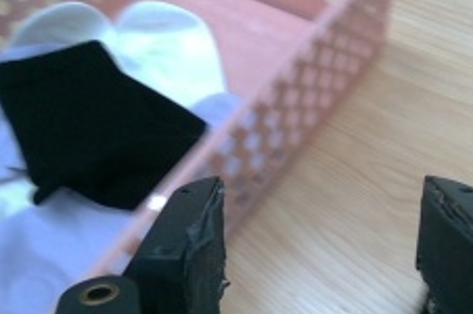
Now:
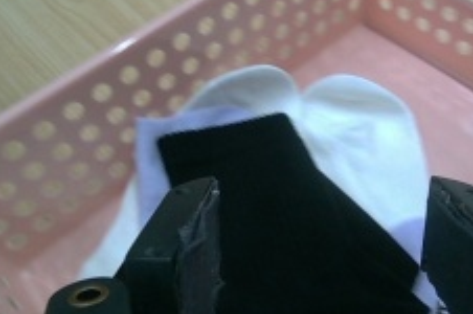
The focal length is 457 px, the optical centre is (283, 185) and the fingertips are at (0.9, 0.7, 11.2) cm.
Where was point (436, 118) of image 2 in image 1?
[229, 26]
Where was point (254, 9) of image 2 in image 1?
out of view
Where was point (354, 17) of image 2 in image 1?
out of view
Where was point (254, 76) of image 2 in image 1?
[66, 13]
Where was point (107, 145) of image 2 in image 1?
out of view
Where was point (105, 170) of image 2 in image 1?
out of view
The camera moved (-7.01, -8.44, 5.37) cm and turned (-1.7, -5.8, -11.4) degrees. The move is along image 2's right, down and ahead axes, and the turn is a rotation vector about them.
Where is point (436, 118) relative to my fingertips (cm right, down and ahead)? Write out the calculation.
Same point in image 1: (229, 26)
Lens distortion: small
Corrected for the turn = (229, 26) rotated by (1.7, 5.8, 11.4) degrees = (309, 8)
Parallax in x = 309 - 436 = -127 px
Pixels from centre = 309 - 283 = 26 px
Depth = (focal length × move right - pixels from centre × move ahead) / parallax = (457 × (-7.01) - 26 × 5.37) / (-127) = (-3203.57 - 139.62) / (-127) = -3343.19 / (-127) = 26.3 cm
Right of the camera = (x - centre x) × depth / focal length = (436 - 283) × 26.3 / 457 = 8.8 cm
Down from the camera = (y - centre y) × depth / focal length = (118 - 185) × 26.3 / 457 = -3.9 cm
Offset = (right, down, depth) - fingertips = (8.8, -3.9, 26.3) - (0.9, 0.7, 11.2) = (7.9, -4.6, 15.1) cm
Would closing now pinch that exact spot? no
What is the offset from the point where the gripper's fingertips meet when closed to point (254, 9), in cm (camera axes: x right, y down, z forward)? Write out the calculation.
Same point in image 1: out of view, so can't triangulate
Estimated depth ≈ 23.7 cm
Right of the camera = (x - centre x) × depth / focal length = (254 - 283) × 23.7 / 457 = -1.5 cm
Down from the camera = (y - centre y) × depth / focal length = (9 - 185) × 23.7 / 457 = -9.1 cm
Offset = (right, down, depth) - fingertips = (-1.5, -9.1, 23.7) - (0.9, 0.7, 11.2) = (-2.4, -9.8, 12.5) cm
Would closing now pinch that exact spot? no
